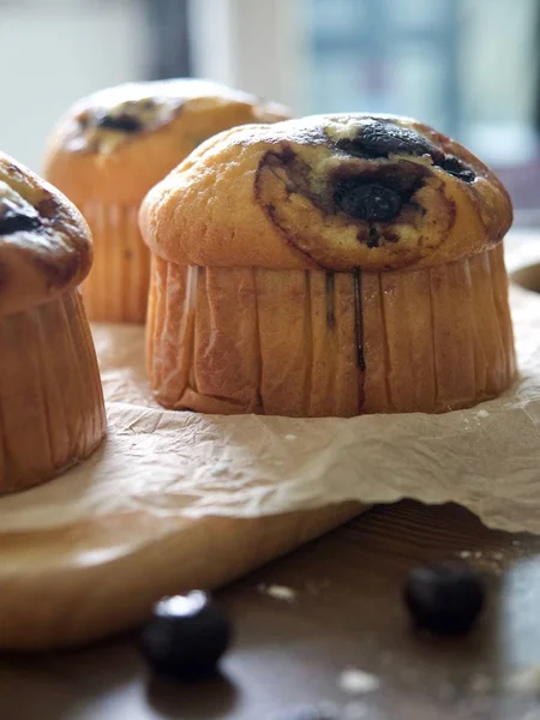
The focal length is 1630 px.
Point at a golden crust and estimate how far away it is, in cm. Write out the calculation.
Pixel: (327, 197)
Opposite edges: (143, 204), (507, 193)
Size in pixels = sqrt((507 - 143)^2 + (204 - 193)^2) = 364 px
Actual size ≈ 6.8 cm
Depth = focal length * actual size / size in pixels = 1630 * 6.8 / 364 = 30.5 cm
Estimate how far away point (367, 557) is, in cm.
27.9
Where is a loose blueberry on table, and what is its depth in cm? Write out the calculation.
Pixel: (185, 636)
Opposite edges: (153, 670), (217, 605)
Size in pixels = sqrt((217 - 153)^2 + (670 - 605)^2) = 91 px
Actual size ≈ 1.4 cm
Depth = focal length * actual size / size in pixels = 1630 * 1.4 / 91 = 25.1 cm
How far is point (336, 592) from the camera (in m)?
0.27
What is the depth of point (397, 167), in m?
0.31
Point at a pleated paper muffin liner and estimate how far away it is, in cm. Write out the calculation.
Pixel: (331, 340)
Opposite edges: (148, 343), (511, 336)
Size in pixels = sqrt((511 - 148)^2 + (343 - 336)^2) = 363 px
Actual size ≈ 6.9 cm
Depth = focal length * actual size / size in pixels = 1630 * 6.9 / 363 = 31.0 cm
